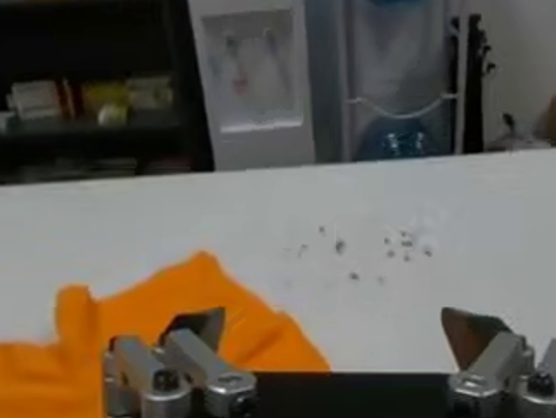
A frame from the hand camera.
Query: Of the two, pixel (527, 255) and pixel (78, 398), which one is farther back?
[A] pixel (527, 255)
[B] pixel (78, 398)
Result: [A] pixel (527, 255)
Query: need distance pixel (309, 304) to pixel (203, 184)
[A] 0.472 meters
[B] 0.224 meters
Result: [B] 0.224 meters
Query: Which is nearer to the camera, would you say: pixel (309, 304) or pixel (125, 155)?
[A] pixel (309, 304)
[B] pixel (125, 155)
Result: [A] pixel (309, 304)
